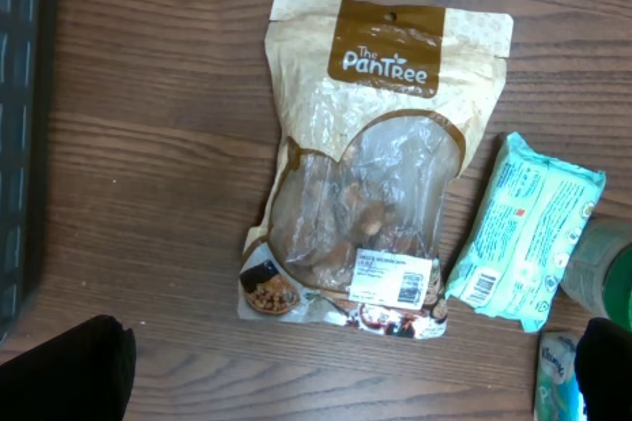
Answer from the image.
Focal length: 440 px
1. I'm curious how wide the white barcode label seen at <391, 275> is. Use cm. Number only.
4.8
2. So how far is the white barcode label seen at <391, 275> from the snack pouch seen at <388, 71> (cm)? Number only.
12.9
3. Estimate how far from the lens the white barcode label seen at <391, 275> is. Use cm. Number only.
28.4
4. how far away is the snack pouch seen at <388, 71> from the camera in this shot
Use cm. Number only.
27.5
